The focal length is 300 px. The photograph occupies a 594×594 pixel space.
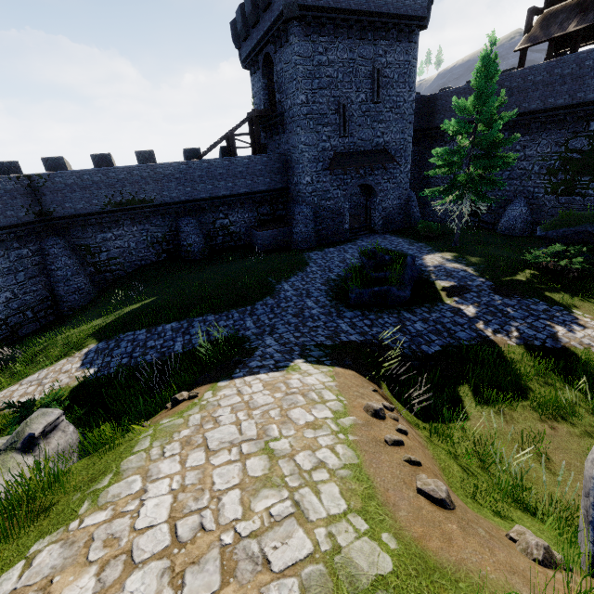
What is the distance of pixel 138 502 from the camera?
9.25 feet

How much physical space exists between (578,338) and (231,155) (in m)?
23.9

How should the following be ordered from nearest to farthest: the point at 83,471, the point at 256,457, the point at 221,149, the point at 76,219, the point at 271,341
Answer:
the point at 256,457
the point at 83,471
the point at 271,341
the point at 76,219
the point at 221,149

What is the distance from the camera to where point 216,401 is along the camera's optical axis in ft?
16.6

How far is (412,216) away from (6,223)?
28.3 m

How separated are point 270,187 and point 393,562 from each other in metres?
24.2

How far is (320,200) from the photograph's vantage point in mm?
22453

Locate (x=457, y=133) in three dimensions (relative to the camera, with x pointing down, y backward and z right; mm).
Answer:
(-9273, -16812, 9063)

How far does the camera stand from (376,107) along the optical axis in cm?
2166

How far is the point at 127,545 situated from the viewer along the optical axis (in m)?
2.37

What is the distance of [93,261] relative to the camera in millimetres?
20891

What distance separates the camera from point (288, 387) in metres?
5.30

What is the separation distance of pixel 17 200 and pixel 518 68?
33.0 meters

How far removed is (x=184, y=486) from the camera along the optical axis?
9.82 feet

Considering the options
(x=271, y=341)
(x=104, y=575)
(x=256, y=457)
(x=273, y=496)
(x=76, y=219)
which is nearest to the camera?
(x=104, y=575)

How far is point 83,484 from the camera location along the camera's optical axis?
11.1ft

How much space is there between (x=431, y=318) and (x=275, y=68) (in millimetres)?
20776

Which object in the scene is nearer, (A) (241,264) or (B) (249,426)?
(B) (249,426)

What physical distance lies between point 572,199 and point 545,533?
75.0ft

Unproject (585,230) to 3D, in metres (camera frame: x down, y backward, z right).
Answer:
(-3.19, -14.29, 13.86)

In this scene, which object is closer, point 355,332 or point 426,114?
point 355,332

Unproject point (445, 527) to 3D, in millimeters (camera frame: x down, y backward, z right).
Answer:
(1947, -2508, 1250)

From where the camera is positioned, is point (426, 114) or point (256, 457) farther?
point (426, 114)
